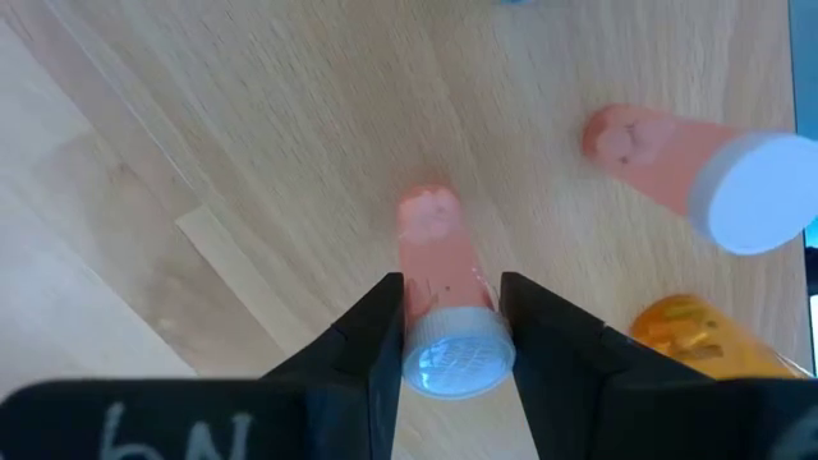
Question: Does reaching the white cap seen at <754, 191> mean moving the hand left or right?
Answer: Right.

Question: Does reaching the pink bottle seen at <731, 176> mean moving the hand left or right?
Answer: Right.

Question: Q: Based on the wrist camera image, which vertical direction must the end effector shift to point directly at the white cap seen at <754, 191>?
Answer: Up.

